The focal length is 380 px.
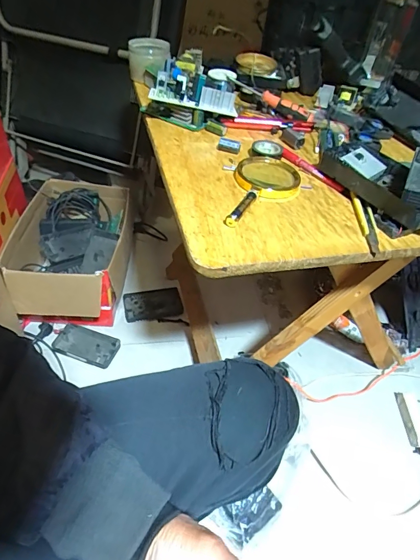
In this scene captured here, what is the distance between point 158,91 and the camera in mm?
636

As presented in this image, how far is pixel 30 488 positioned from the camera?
0.273 metres

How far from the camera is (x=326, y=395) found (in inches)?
36.03

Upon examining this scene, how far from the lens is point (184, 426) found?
0.377 meters

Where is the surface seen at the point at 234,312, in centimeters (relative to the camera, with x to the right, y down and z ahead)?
(7.1, 9.3, 109.4)

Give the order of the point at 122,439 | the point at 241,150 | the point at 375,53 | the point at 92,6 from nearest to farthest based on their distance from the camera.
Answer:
1. the point at 122,439
2. the point at 241,150
3. the point at 375,53
4. the point at 92,6

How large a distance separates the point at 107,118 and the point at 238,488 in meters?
1.005

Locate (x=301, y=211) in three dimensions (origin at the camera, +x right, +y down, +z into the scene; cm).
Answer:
(12.0, -9.0, 50.0)

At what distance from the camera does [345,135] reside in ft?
2.167

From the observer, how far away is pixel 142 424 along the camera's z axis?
0.370 m

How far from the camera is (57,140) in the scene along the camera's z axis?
112.3 cm

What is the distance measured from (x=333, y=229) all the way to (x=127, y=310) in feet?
2.281

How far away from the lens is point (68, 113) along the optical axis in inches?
42.91

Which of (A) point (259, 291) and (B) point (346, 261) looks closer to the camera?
(B) point (346, 261)

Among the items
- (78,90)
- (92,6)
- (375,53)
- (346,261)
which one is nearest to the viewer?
(346,261)

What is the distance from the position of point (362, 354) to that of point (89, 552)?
0.881 m

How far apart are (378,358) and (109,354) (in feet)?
2.172

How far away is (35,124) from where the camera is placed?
1.109 meters

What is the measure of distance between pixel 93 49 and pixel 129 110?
162mm

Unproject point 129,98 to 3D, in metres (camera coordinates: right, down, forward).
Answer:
(-0.218, -0.492, 1.032)

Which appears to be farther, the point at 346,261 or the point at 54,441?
the point at 346,261

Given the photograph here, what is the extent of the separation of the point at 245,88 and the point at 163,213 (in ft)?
2.108

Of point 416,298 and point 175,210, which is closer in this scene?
point 175,210
